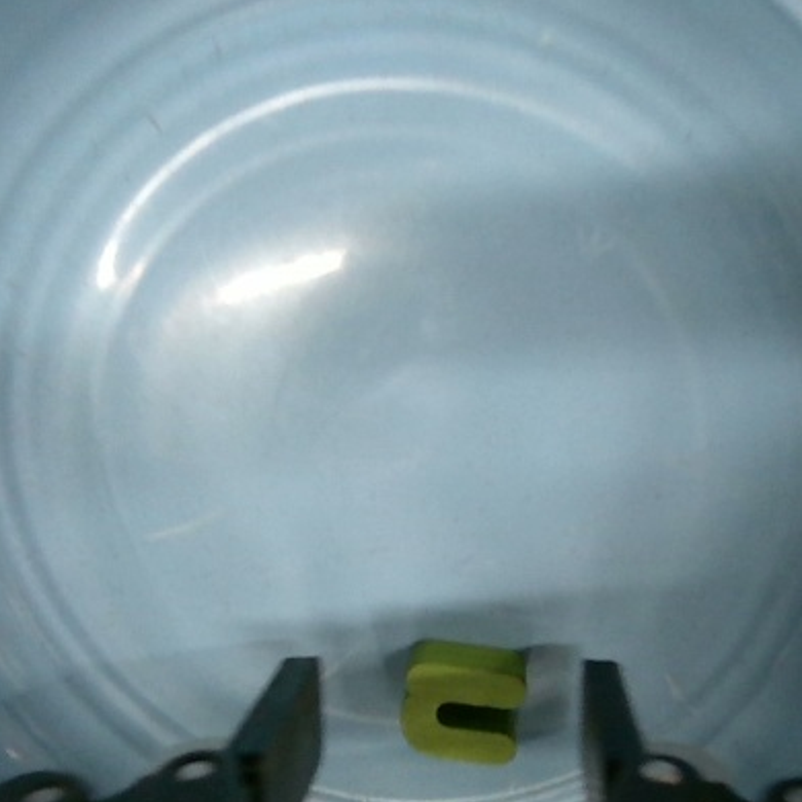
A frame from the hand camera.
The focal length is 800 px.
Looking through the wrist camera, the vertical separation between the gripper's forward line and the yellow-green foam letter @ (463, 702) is 0.3 in up.
